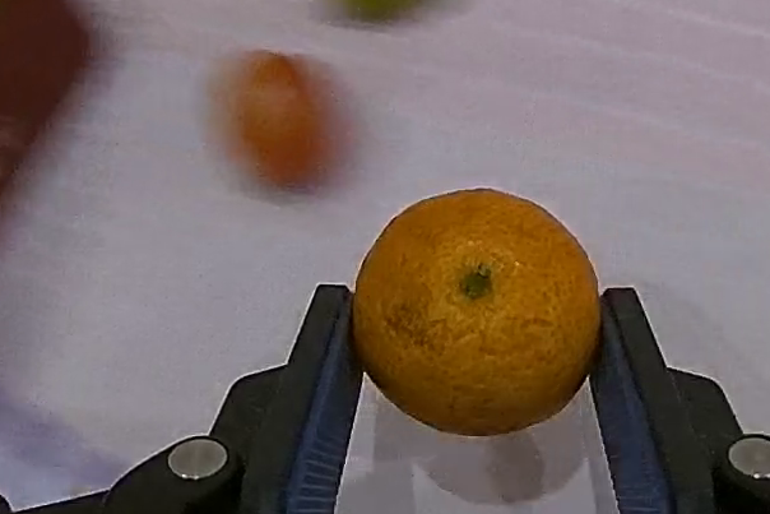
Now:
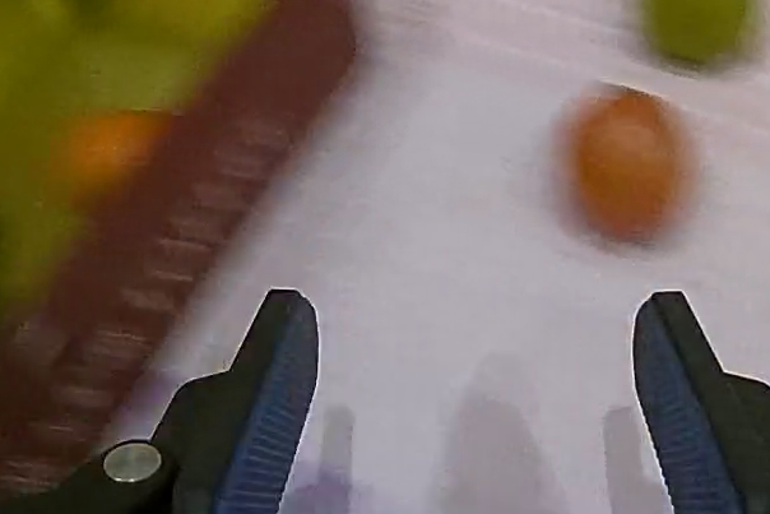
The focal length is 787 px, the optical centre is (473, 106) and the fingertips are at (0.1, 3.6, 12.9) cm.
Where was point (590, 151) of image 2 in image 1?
[247, 115]
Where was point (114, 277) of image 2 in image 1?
out of view
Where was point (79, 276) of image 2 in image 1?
out of view
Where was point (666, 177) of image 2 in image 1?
[314, 130]
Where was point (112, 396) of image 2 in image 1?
out of view
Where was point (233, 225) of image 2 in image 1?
out of view
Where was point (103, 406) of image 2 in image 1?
out of view
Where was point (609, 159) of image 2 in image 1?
[261, 121]
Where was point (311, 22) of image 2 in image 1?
[27, 32]
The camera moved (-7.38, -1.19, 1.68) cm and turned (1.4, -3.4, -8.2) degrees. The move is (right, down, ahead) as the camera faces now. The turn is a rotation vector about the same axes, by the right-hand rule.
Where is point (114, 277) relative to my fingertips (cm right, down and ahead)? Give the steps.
Match in image 1: out of view, so can't triangulate
Estimated depth ~ 14.5 cm
Right of the camera ~ -7.3 cm
Down from the camera ~ 3.5 cm
From the fingertips = (right, down, depth) - fingertips = (-7.3, 3.5, 14.5) - (0.1, 3.6, 12.9) = (-7.4, -0.1, 1.6) cm
Is that point where the fingertips would close? no
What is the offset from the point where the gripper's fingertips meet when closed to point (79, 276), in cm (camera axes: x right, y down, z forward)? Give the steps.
Match in image 1: out of view, so can't triangulate
Estimated depth ~ 13.5 cm
Right of the camera ~ -7.6 cm
Down from the camera ~ 3.2 cm
From the fingertips = (right, down, depth) - fingertips = (-7.6, 3.2, 13.5) - (0.1, 3.6, 12.9) = (-7.7, -0.4, 0.6) cm
Is that point where the fingertips would close? no
